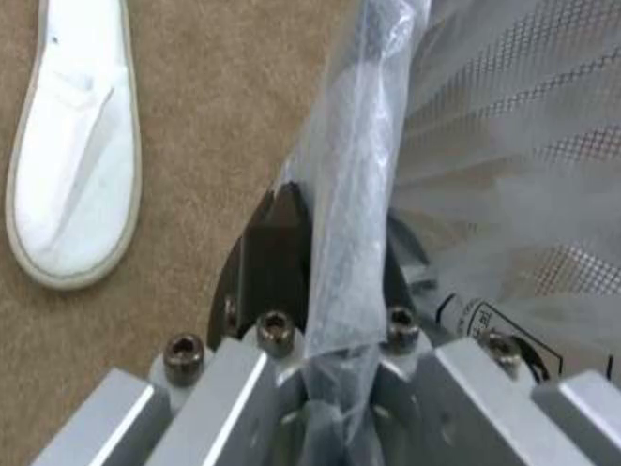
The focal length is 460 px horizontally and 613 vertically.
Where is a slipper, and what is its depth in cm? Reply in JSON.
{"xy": [75, 170], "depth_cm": 39.8}
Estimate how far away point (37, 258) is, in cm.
36.7
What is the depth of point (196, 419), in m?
0.08
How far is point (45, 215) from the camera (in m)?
0.38
